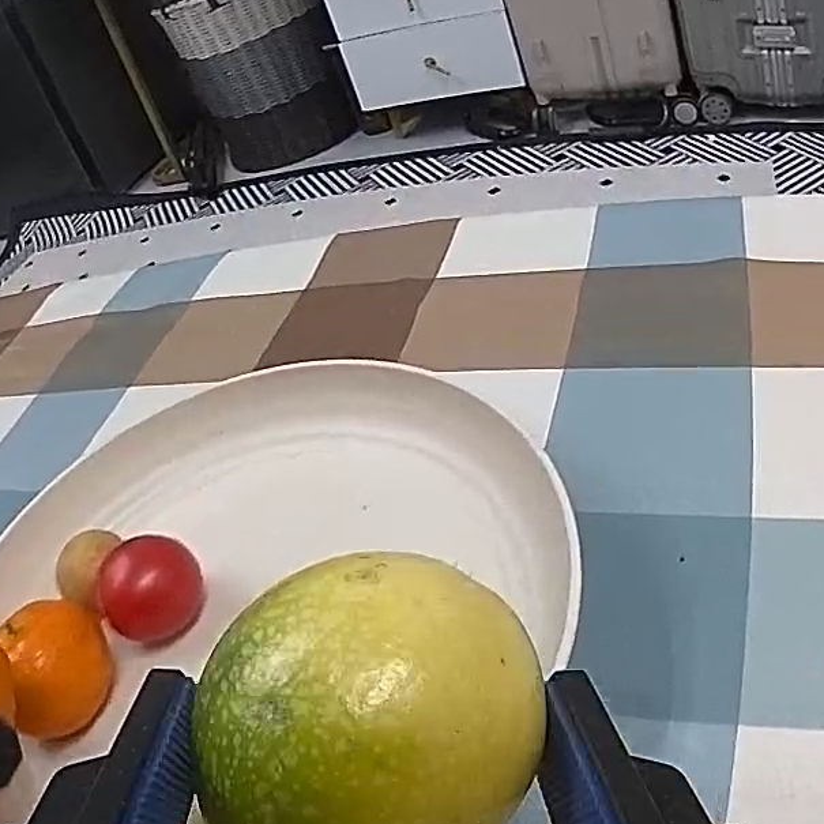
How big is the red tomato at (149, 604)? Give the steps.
Physical size ≈ 3.6 cm
Edges: (149, 535), (149, 644)
Size in the image = 644 - 535 = 109 px
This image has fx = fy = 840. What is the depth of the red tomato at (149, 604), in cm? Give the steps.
Distance from the camera = focal length * physical size / size in the image = 840 * 3.6 / 109 = 27.7 cm
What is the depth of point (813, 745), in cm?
18.6
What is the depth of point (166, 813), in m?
0.10
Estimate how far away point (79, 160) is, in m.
2.05
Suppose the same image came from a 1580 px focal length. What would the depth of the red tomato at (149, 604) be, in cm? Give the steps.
Distance from the camera = focal length * physical size / size in the image = 1580 * 3.6 / 109 = 52.2 cm
